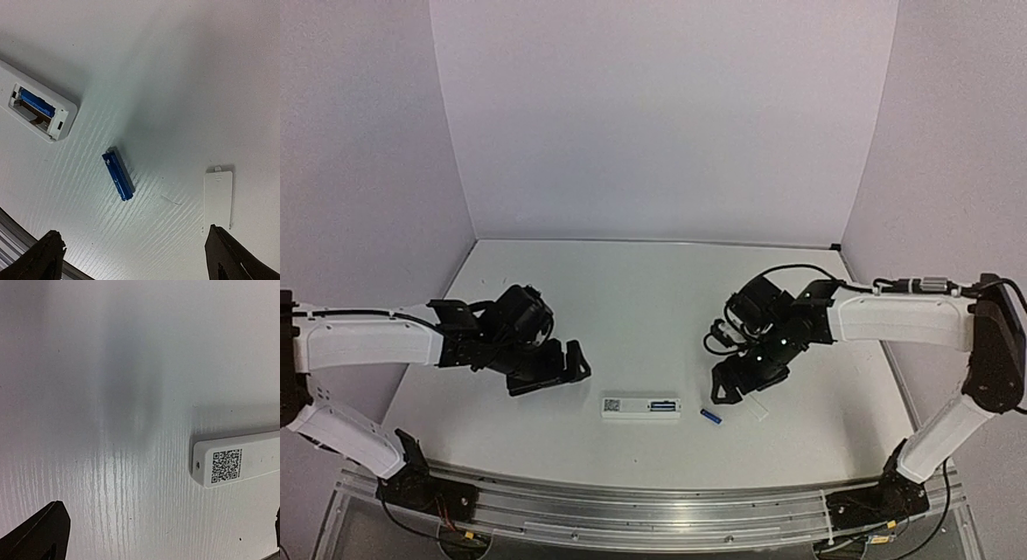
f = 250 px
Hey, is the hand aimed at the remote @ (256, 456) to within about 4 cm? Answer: Nope.
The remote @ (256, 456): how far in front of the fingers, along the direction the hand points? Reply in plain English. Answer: Around 9.6 cm forward.
